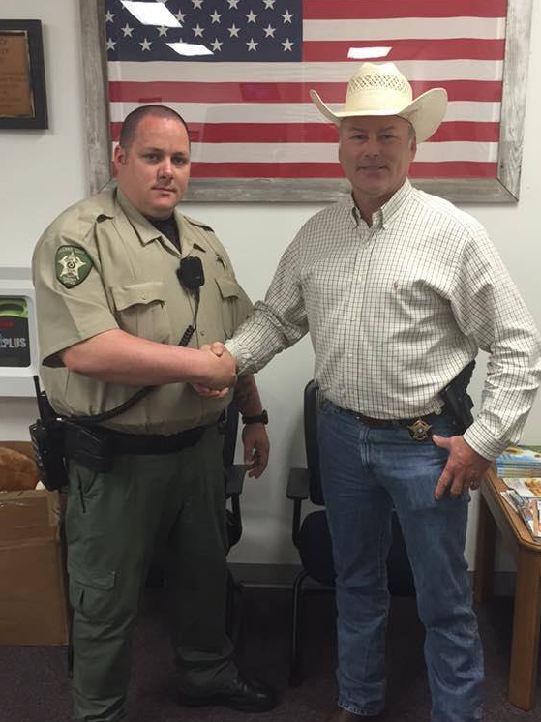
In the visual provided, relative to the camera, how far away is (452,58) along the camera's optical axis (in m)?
2.18

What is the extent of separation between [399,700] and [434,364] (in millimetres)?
1187

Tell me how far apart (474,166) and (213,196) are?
92 cm

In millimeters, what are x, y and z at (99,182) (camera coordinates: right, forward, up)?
(-610, 2375, 638)

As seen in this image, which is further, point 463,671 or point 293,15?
point 293,15

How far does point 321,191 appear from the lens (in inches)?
91.4

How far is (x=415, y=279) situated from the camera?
152 centimetres

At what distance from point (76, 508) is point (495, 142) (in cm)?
178

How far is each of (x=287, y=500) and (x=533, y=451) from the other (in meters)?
0.96

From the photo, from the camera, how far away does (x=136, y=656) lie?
237 cm

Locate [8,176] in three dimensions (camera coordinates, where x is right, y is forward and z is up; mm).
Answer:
(-950, 2430, 671)

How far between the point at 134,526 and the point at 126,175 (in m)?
0.91

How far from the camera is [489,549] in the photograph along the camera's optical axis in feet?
8.47

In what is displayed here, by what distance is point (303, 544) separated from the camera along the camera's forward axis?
2.16 metres

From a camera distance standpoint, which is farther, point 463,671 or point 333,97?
point 333,97

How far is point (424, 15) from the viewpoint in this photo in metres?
2.16

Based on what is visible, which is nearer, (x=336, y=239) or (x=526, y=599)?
(x=336, y=239)

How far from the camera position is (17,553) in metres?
2.31

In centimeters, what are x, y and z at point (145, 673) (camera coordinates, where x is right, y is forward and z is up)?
(-41, 228, -103)

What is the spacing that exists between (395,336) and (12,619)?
173 centimetres

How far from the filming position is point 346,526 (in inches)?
71.1
